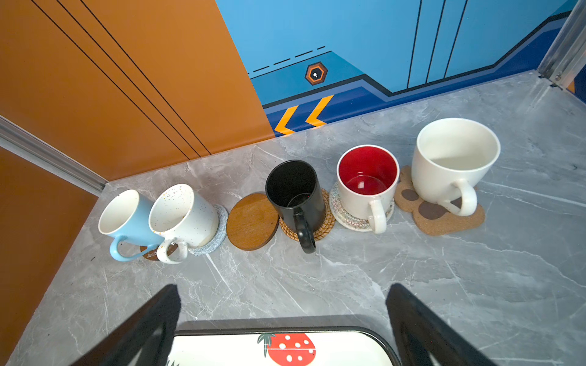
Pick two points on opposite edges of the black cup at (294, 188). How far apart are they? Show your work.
Physical size ≈ 11.9 cm
Edges: (278, 165), (320, 226)
Apparent size = sqrt((320 - 278)^2 + (226 - 165)^2) = 74 px
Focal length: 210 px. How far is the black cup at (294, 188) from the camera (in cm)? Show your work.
Depth = focal length * physical size / apparent size = 210 * 11.9 / 74 = 33.8 cm
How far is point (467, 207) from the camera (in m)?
0.228
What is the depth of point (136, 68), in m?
0.412
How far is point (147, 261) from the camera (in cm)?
44.0
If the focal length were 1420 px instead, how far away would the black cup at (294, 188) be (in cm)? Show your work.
Depth = focal length * physical size / apparent size = 1420 * 11.9 / 74 = 228.4 cm
